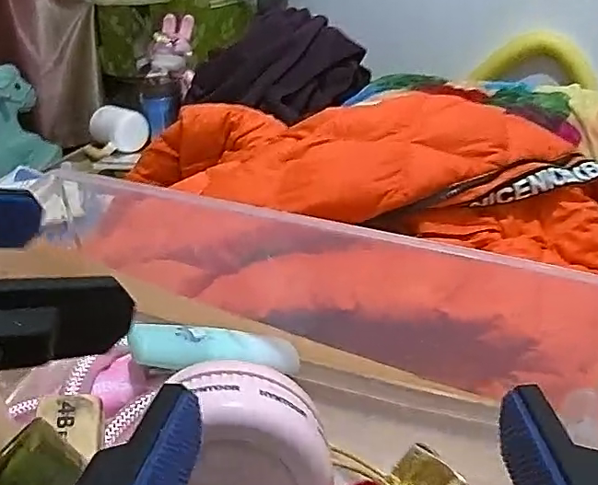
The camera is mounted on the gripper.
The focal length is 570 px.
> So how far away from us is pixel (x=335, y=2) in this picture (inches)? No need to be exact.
70 in
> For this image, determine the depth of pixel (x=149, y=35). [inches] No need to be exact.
66 in
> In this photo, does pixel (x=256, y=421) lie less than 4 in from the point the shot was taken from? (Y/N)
N
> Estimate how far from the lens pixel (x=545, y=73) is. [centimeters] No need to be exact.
153 cm
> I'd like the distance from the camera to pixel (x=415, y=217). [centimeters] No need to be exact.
35 cm
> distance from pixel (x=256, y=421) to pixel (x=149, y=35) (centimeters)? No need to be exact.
174 cm
